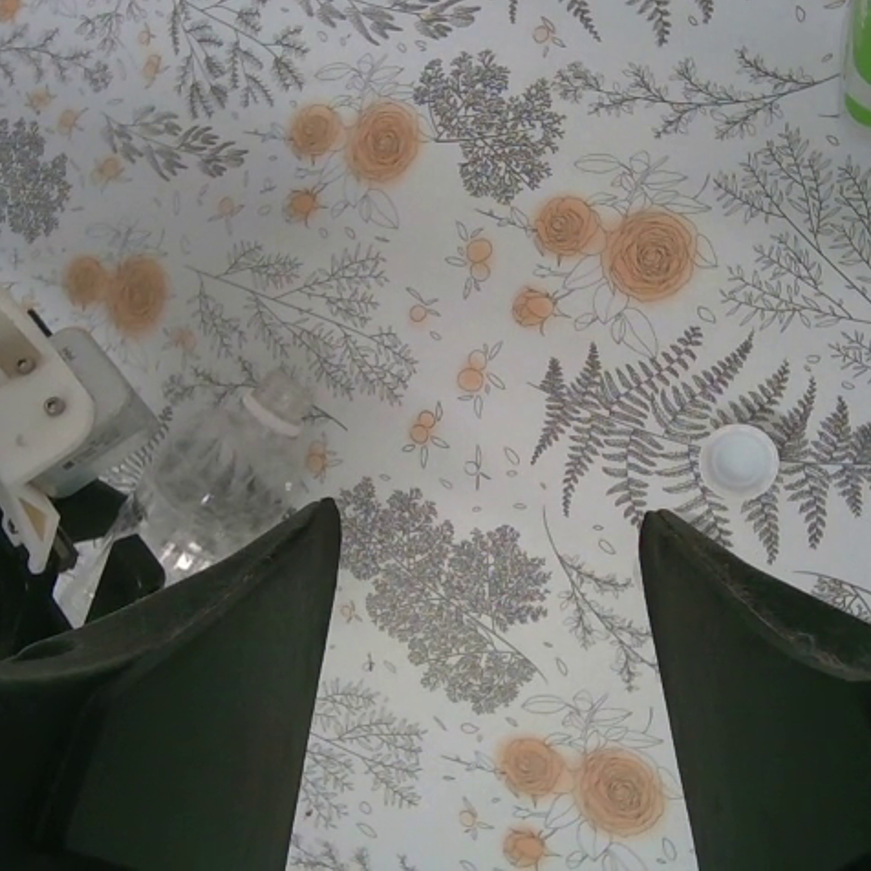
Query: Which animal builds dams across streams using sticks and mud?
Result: The beaver
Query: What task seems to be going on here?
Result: Two grippers seem to be handling a clear plastic bottle and a loose white cap.
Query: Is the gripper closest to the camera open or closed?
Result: It is open, with a wide gap between its two dark fingers.
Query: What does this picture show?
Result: A wrist-camera view looks down on a white surface with grey leaves and orange flowers printed on it, with two dark gripper fingers in front, a small round white cap on the right, a clear plastic bottle held by another gripper on the left, and part of a green object in the top right corner.
Query: Is the tool tip left of the white bottle cap at (736, 462)?
Result: Yep
